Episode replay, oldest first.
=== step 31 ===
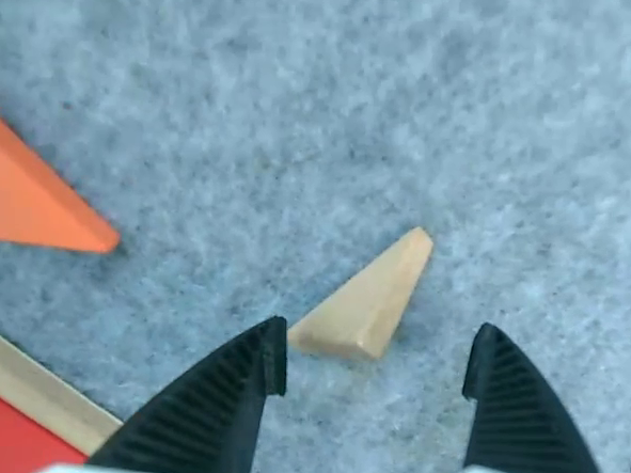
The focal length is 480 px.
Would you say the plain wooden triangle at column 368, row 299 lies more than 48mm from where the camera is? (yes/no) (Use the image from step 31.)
yes
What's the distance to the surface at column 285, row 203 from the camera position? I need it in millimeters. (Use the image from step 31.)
~120mm
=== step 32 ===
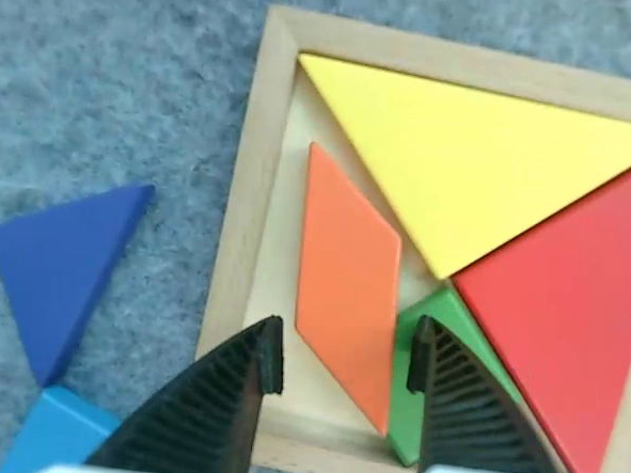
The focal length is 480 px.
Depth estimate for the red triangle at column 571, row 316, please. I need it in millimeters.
~124mm
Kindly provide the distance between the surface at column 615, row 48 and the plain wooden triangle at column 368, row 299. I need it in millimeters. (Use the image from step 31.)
~77mm
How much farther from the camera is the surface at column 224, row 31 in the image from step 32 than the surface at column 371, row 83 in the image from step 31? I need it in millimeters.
25mm
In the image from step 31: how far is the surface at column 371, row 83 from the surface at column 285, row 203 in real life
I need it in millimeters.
~35mm
